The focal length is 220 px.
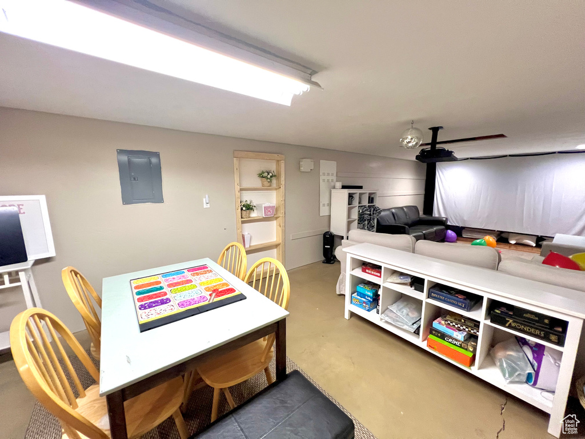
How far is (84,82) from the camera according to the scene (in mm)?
1358

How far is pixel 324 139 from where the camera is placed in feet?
10.6

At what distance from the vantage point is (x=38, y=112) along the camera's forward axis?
187cm

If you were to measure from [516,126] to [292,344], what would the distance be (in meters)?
3.60

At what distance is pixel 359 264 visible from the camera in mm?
2398

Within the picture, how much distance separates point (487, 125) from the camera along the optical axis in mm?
2553

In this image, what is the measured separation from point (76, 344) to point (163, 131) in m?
2.16

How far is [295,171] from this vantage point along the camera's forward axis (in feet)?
12.1

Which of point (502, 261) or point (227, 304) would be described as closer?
point (227, 304)

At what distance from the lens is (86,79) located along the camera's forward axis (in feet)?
4.33

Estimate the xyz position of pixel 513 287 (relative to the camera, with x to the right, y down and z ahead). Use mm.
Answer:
(1474, 454, 1434)

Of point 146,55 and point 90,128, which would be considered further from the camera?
point 90,128

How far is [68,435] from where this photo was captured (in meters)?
0.80

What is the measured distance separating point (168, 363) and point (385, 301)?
1.91 meters

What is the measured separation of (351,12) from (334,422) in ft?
5.66

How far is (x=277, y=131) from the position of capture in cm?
272

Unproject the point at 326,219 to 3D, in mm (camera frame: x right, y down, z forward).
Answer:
(684, 6, 4332)

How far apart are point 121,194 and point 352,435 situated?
2740 mm

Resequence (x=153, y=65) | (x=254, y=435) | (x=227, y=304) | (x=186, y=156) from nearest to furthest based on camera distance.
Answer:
(x=254, y=435) → (x=153, y=65) → (x=227, y=304) → (x=186, y=156)

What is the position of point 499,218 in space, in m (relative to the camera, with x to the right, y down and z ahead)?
(5.49, -0.04, 5.71)

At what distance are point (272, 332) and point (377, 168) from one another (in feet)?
16.3

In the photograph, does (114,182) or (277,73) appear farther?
(114,182)

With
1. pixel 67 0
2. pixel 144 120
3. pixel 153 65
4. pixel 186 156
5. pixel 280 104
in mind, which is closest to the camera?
pixel 67 0
